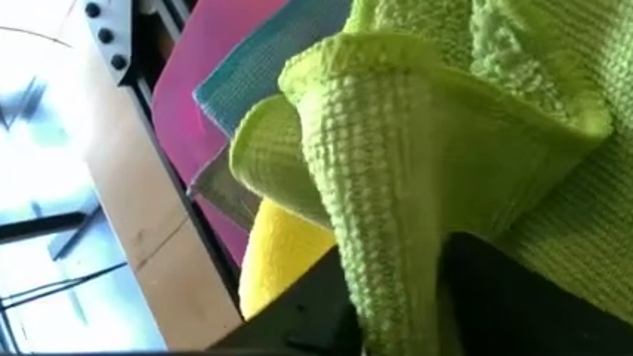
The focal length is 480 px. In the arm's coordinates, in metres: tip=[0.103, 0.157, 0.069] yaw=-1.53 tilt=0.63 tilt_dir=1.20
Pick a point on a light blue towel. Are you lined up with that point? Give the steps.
Light blue towel: pixel (283, 39)
Where the gripper would land if lowered vertically: (454, 237)
Error right in the image: about -0.076 m
Error up in the image: about 0.061 m
Image right, in the arm's axes = (cos(yaw), sin(yaw)) = (cos(-1.53), sin(-1.53)) = (0.041, -0.999)
Image up, in the arm's axes = (-sin(yaw), cos(yaw)) = (0.999, 0.041)
Move = error right * image right + error up * image up = -0.076 * (0.041, -0.999) + 0.061 * (0.999, 0.041) = (0.058, 0.078) m
Goal = tip + move = (0.103, 0.157) + (0.058, 0.078) = (0.161, 0.235) m
Length of the move = sqrt(0.058^2 + 0.078^2) = 0.097 m
Lined up (within 0.02 m)? 0.097 >= 0.02, so no
